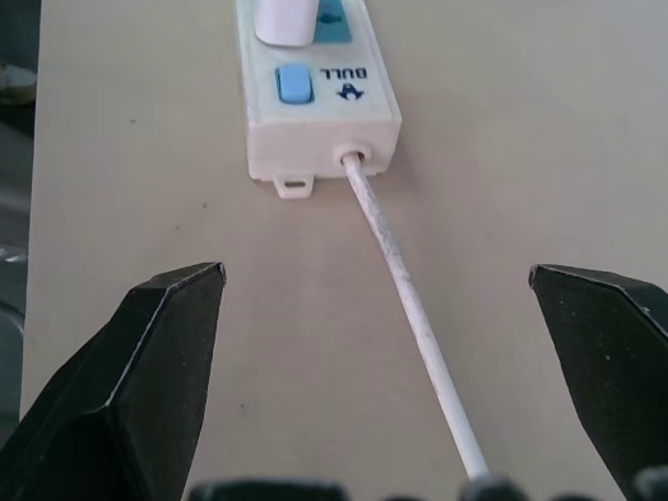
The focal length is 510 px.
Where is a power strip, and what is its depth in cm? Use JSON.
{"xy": [321, 102], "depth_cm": 18.0}
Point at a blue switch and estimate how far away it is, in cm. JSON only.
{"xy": [292, 77], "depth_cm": 18.1}
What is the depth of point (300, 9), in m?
0.183
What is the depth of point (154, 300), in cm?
7.2
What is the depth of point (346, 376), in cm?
16.1
